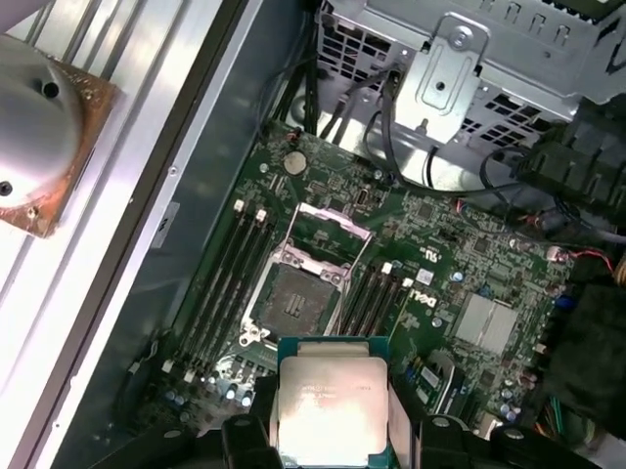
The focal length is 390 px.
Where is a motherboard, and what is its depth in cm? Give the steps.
Pixel: (323, 248)
Endpoints: (197, 271), (521, 407)
Size in pixels = sqrt((521 - 197)^2 + (407 - 271)^2) = 351 px
Physical size ≈ 30.8 cm
Distance = focal length * physical size / size in pixels = 390 * 30.8 / 351 = 34.2 cm
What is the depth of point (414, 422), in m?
0.113
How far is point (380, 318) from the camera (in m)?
0.337
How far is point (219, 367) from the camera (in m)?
0.337
